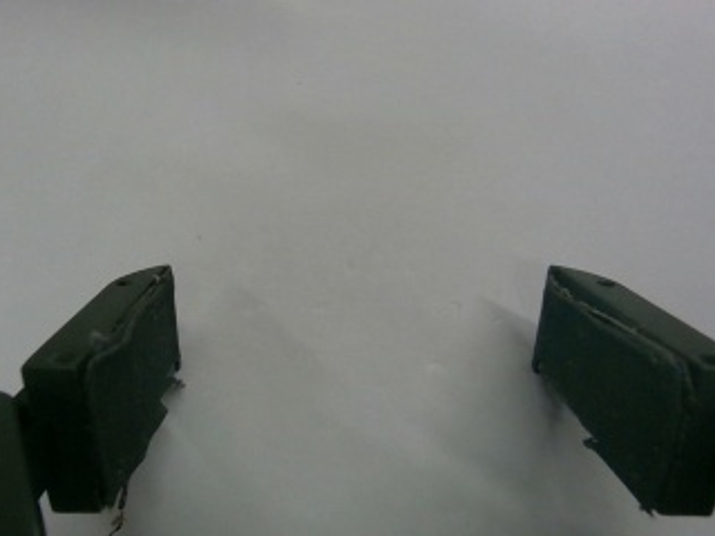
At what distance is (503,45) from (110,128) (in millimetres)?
124

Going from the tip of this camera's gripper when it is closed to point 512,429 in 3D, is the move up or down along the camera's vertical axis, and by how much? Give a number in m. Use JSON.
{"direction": "down", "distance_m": 0.026}

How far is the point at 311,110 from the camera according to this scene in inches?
5.50

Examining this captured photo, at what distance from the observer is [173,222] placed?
119 mm

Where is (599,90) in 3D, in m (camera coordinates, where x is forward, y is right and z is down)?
(0.152, 0.072, -0.053)

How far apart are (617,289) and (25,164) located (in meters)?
0.14

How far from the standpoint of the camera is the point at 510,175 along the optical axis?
13.3 cm

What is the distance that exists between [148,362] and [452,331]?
0.07m

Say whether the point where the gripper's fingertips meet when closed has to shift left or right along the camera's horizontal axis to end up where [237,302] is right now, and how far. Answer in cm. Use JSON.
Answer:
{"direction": "left", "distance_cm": 2.7}

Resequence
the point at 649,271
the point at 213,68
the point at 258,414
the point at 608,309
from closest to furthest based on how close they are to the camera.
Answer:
the point at 608,309
the point at 258,414
the point at 649,271
the point at 213,68

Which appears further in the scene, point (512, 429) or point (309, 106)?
point (309, 106)

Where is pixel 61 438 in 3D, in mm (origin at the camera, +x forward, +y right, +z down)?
(58, -37, 22)

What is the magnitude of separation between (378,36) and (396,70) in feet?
0.06

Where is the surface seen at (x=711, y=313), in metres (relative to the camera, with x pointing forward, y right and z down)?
(0.118, 0.080, 0.010)

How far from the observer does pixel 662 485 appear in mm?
67

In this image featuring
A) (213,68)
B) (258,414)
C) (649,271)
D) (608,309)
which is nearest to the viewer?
(608,309)

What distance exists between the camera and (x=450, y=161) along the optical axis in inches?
5.27

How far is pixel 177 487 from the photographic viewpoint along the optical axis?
0.09 m

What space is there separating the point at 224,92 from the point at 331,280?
70 mm

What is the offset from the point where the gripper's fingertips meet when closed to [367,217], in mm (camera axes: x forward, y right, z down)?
(10, 3, -19)

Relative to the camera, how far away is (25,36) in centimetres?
14.8

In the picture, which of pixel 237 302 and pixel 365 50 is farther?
pixel 365 50

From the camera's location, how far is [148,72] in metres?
0.14

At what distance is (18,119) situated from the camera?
0.432 feet

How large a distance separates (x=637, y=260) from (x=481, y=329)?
45 mm

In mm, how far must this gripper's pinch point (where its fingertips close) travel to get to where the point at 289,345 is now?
19
